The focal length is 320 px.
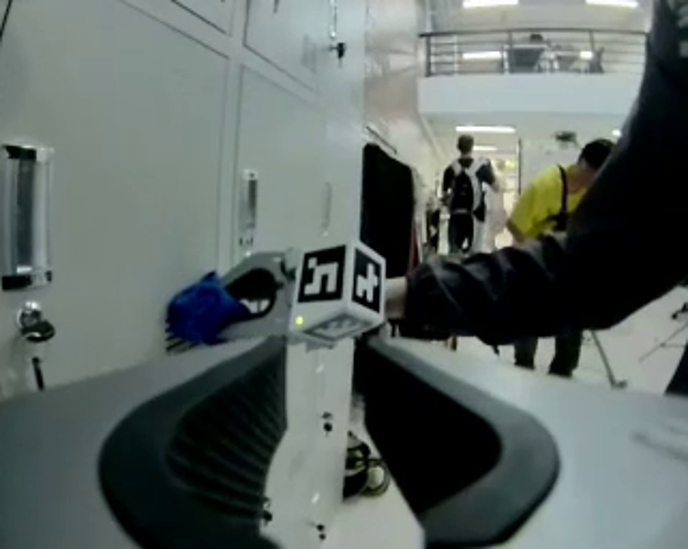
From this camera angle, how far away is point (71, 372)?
0.237 meters

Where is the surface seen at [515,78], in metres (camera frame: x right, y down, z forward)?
(2.179, -2.294, 3.251)

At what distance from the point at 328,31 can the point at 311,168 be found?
0.318 meters

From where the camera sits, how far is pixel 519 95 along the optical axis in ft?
10.769

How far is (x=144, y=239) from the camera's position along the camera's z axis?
0.944ft

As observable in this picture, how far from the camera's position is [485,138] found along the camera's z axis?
3.794 metres

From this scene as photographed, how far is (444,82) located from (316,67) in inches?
149.17

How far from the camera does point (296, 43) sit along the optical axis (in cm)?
46.2

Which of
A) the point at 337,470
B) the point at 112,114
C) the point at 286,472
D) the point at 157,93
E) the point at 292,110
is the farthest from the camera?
the point at 337,470

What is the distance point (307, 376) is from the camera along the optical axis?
0.702 metres

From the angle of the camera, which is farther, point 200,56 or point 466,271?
point 466,271

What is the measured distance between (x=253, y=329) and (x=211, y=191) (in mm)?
169

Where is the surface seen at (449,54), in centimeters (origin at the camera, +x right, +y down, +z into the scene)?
(145.7, -282.0, 352.5)

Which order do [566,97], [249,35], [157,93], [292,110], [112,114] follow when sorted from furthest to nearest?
[566,97] > [292,110] > [249,35] > [157,93] > [112,114]

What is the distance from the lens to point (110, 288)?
0.262m

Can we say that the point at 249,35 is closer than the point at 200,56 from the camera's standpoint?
No

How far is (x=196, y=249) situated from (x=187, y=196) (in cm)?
6.4

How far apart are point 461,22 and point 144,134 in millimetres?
5022

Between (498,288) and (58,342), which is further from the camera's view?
(498,288)

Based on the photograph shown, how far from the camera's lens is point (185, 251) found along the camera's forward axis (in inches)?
13.44

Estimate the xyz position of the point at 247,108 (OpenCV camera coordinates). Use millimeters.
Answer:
(-132, -223, 386)

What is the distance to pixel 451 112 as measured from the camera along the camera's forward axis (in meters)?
3.559

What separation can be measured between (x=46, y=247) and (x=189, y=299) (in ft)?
0.530
